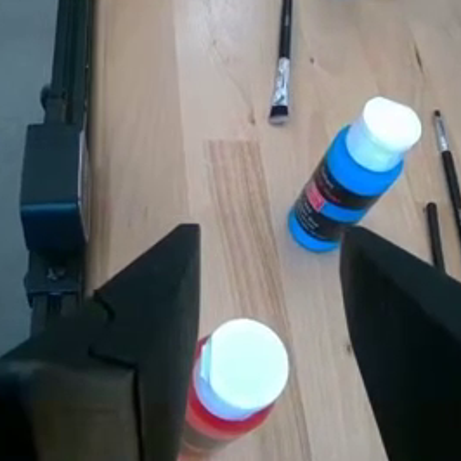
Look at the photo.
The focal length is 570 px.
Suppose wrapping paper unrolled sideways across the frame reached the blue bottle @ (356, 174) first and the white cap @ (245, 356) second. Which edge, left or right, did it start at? right
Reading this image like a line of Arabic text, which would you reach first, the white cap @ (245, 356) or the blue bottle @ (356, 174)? the blue bottle
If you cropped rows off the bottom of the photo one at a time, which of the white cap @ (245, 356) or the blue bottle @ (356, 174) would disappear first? the white cap
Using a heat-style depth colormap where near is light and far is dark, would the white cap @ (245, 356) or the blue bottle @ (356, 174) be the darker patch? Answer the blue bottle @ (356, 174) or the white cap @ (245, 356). the blue bottle
